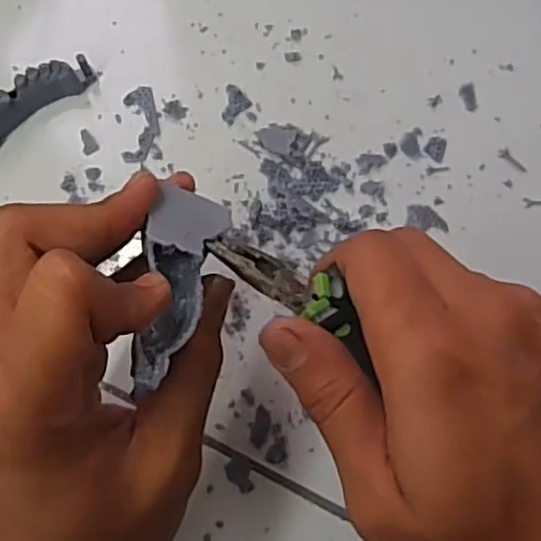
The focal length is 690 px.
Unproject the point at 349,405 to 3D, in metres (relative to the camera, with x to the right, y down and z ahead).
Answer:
(0.025, 0.043, 0.222)

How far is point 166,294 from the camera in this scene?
223 mm

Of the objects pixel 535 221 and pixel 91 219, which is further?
pixel 535 221

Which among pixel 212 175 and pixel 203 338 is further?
pixel 212 175

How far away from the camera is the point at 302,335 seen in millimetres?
226

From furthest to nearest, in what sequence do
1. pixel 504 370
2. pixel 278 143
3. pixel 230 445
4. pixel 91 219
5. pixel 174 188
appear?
pixel 278 143, pixel 230 445, pixel 174 188, pixel 91 219, pixel 504 370

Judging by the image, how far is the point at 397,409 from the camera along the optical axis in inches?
8.27

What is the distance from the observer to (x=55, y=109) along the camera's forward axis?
0.343 m

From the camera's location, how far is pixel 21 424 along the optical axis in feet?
0.624

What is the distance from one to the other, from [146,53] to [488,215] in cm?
19.1

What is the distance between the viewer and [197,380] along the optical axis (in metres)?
0.234

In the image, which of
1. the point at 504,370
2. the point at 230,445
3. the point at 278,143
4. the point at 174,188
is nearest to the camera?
the point at 504,370

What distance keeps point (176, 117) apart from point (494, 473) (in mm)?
225

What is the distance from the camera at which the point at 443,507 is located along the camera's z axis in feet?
0.665

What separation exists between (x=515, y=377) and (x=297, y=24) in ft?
0.748

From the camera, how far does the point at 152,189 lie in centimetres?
24.3

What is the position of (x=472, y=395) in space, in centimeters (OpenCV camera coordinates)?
(5.8, 3.6, 20.3)

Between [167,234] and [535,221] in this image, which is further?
[535,221]

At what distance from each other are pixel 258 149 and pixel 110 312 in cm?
16.5

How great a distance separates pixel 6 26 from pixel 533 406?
0.316m

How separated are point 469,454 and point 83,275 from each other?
0.393 feet

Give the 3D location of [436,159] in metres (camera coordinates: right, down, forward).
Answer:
(0.081, -0.054, 0.336)

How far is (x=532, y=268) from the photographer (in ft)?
1.054
